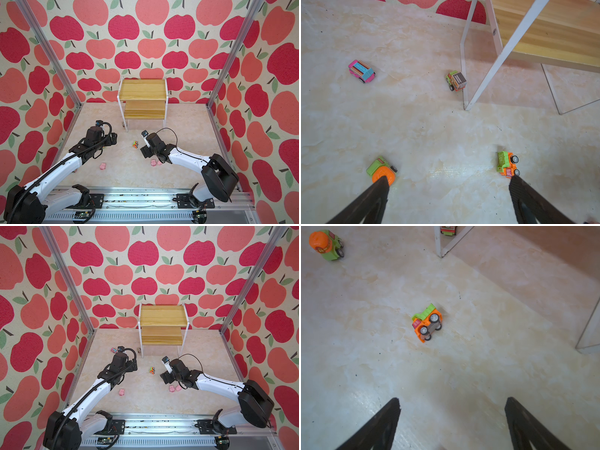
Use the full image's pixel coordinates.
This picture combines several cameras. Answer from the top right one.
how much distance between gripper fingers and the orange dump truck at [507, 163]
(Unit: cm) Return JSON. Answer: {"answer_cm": 19.0}
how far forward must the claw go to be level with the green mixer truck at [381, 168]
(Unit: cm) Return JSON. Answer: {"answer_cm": 7.1}
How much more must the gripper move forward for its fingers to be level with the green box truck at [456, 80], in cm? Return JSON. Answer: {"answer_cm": 21.5}
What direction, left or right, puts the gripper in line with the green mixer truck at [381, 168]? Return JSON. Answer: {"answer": "left"}
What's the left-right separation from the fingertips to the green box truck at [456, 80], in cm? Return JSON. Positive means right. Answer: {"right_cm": 1.8}
